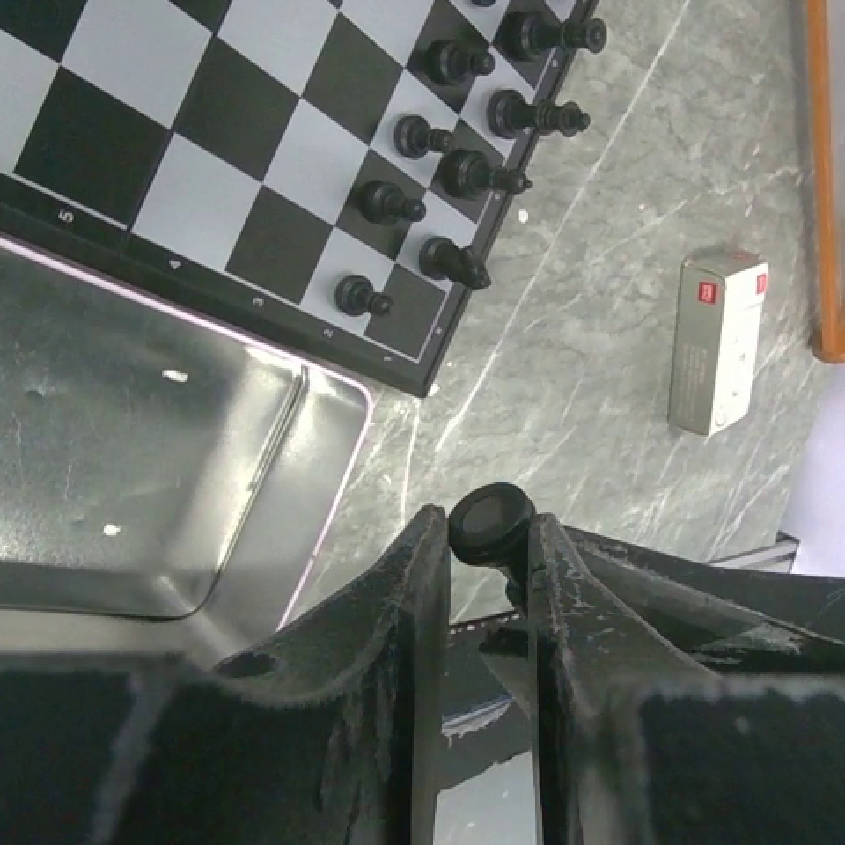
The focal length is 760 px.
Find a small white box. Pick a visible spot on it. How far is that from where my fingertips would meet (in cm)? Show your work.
Where the fingertips would meet: pixel (493, 517), depth ≈ 14.9 cm
Small white box: pixel (726, 277), depth ≈ 46.8 cm
Ahead = object depth - fingertip depth = 46.8 - 14.9 = 31.9 cm
Right of the fingertips ≈ 13.0 cm
Down from the fingertips ≈ -11.0 cm
Total distance = √(ahead² + right² + down²) = √(31.9² + 13.0² + (-11.0)²) = 36.2 cm
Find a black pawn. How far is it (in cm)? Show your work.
Pixel: (388, 206)
Opposite edges: (360, 202), (421, 202)
Size in pixels = 421 - 360 = 61 px
True size ≈ 2.2 cm
Distance from the camera = focal length × true size / size in pixels = 760 × 2.2 / 61 = 27.4 cm
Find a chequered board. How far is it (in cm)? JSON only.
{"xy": [166, 124], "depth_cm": 22.3}
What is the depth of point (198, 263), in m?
0.243
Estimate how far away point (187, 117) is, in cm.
22.7
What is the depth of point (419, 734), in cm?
8.6
